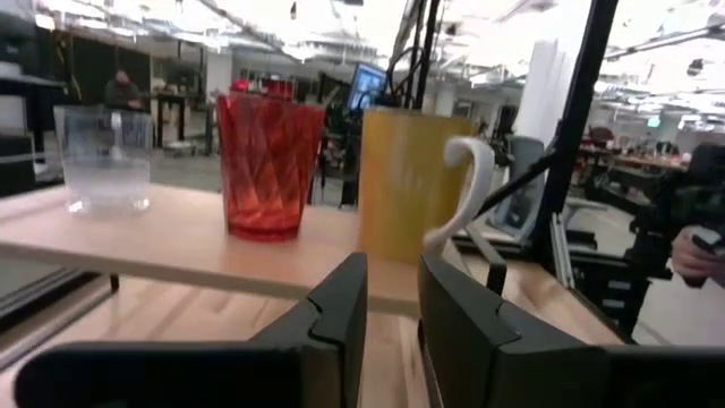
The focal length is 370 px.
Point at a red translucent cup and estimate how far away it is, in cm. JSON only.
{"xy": [270, 128], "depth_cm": 27.4}
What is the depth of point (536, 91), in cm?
371.1
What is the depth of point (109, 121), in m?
0.307
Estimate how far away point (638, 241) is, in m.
0.763
